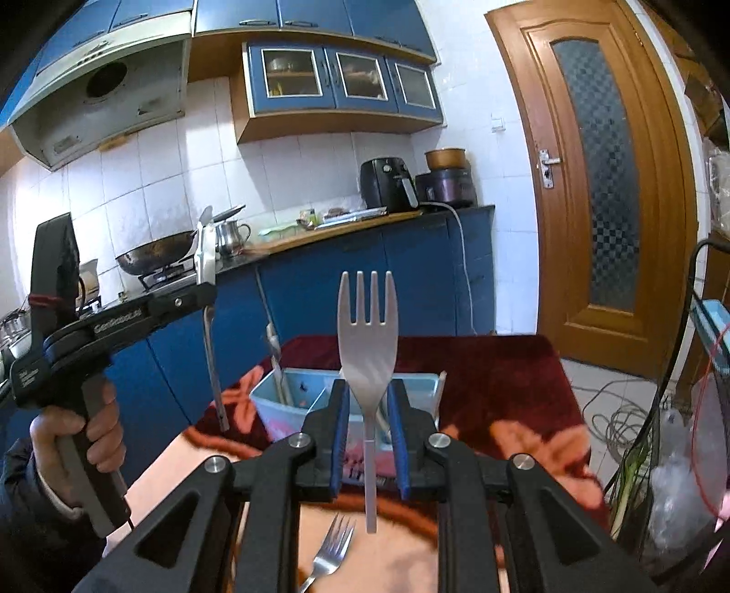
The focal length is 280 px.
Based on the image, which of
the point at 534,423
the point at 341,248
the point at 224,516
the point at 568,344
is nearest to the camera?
the point at 224,516

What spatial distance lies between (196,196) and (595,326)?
194.0 cm

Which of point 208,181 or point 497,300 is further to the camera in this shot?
point 497,300

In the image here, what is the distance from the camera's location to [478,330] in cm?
151.1

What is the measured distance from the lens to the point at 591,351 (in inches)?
41.29

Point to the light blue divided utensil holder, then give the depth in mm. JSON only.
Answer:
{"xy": [296, 391], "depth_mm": 321}

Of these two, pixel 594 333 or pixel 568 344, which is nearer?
pixel 594 333

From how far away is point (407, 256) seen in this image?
1077 millimetres

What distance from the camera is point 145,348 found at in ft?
1.980

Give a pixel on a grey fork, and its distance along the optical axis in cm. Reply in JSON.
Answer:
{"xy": [369, 356], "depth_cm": 12.4}

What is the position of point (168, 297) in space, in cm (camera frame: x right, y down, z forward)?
(-14.1, -1.4, 16.3)

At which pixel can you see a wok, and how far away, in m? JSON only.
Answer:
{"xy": [155, 255], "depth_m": 0.682}

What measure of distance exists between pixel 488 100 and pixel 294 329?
1.469 meters

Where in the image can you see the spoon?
(214, 360)

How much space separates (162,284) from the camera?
0.701 metres

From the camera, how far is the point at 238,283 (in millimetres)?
737

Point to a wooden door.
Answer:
(593, 173)

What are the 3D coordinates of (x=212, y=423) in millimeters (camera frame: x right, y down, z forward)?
(-253, 175, 388)

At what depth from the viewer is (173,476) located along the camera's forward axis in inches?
10.98

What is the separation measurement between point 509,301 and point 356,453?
1.519 m

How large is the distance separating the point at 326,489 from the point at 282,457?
15mm

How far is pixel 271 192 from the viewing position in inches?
46.65

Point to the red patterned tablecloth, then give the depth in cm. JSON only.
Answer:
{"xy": [492, 378], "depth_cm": 38.1}
